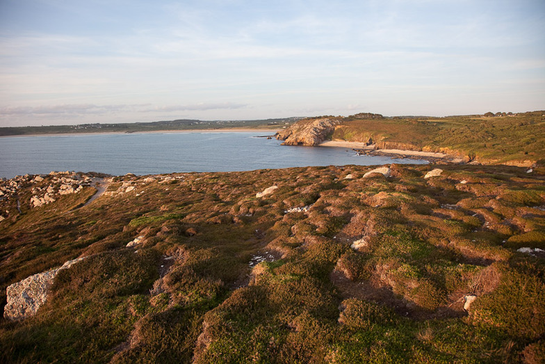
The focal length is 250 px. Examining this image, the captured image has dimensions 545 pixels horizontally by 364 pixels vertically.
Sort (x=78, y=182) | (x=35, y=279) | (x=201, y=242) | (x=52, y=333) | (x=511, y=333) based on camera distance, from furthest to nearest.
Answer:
1. (x=78, y=182)
2. (x=201, y=242)
3. (x=35, y=279)
4. (x=52, y=333)
5. (x=511, y=333)

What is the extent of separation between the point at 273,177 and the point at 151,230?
3050 centimetres

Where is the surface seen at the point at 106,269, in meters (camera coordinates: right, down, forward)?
(-8.45, 4.46, 12.73)

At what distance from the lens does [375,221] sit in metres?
15.7

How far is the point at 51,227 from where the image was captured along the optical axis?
100 feet

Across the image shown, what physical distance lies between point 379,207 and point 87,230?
29.9m

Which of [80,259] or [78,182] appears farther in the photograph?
[78,182]

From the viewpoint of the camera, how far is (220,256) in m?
14.1

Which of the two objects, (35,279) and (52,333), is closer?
(52,333)

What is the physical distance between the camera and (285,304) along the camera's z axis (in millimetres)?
9562

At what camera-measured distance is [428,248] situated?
12.5 meters

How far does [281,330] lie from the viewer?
848 cm

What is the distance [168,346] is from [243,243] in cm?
904

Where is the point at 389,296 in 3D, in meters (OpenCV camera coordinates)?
(4.66, 4.54, 9.94)

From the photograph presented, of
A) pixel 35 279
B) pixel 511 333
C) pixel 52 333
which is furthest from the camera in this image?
pixel 35 279

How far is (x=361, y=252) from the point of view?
12789mm

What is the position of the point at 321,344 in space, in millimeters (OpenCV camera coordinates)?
(1494, 4939, 7613)

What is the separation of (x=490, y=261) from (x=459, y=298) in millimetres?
3566

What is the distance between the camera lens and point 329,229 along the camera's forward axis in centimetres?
1605

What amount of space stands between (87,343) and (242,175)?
162ft

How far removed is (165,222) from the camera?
77.7 ft

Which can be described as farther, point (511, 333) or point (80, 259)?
point (80, 259)

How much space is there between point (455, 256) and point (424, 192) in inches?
512
